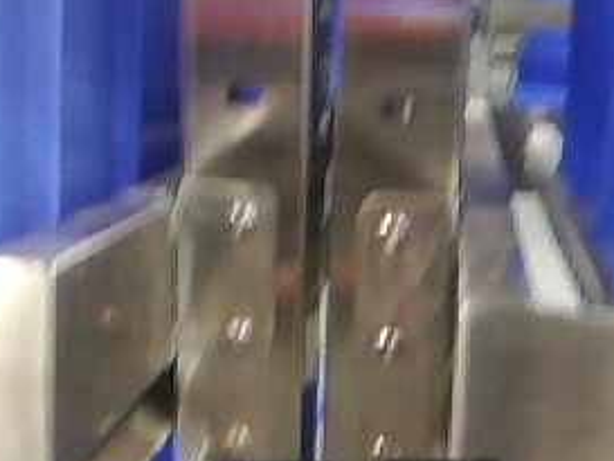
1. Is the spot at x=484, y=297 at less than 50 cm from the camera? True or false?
True
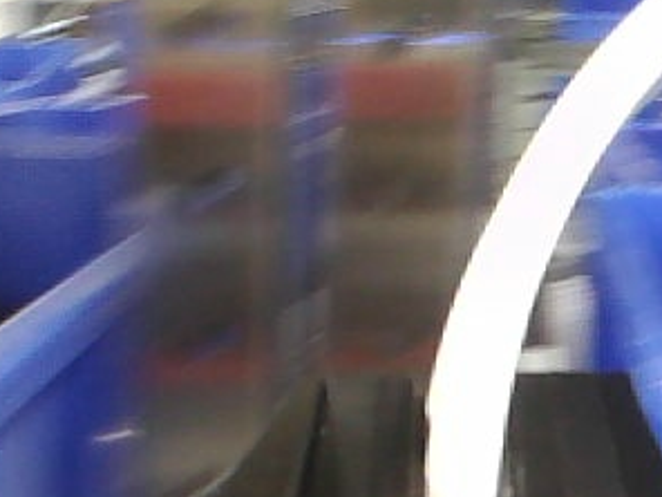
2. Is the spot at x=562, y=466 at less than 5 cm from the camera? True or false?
False
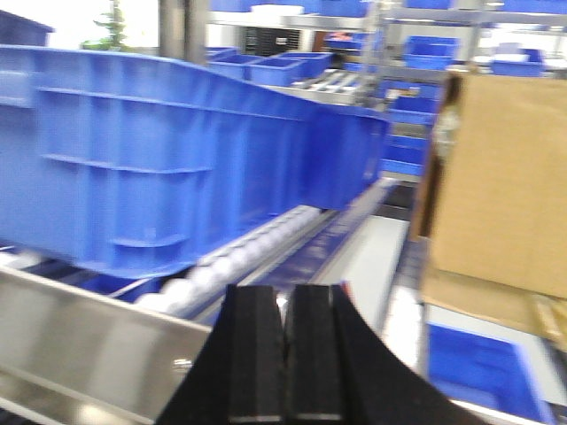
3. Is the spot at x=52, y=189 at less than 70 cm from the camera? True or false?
True
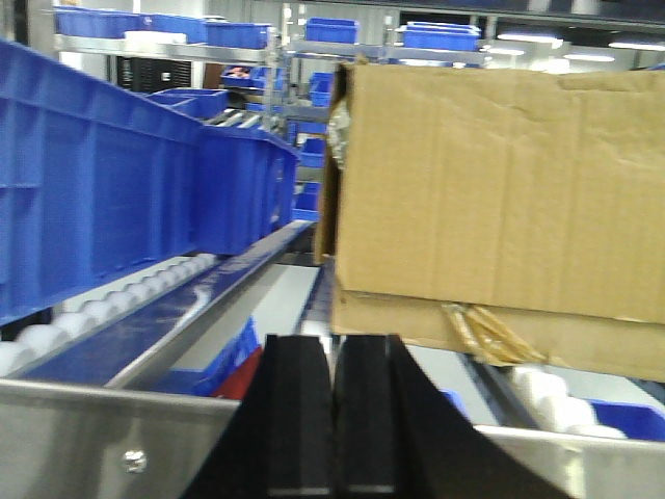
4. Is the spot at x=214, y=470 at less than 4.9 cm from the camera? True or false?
False
